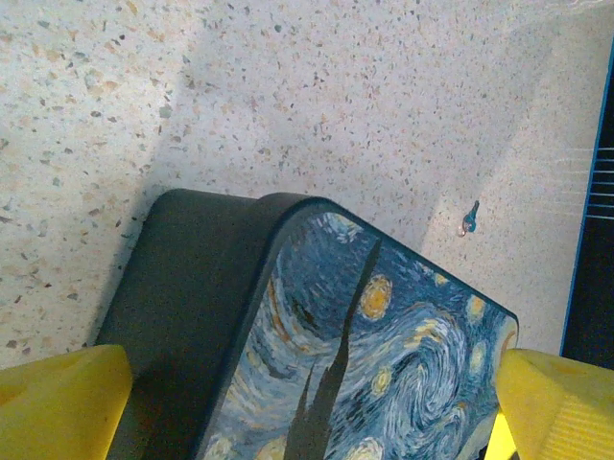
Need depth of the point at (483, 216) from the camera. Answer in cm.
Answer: 32.0
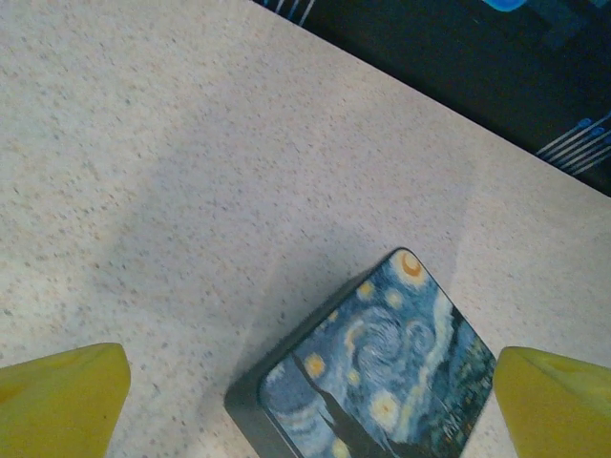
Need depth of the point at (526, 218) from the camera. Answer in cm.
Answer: 57.0
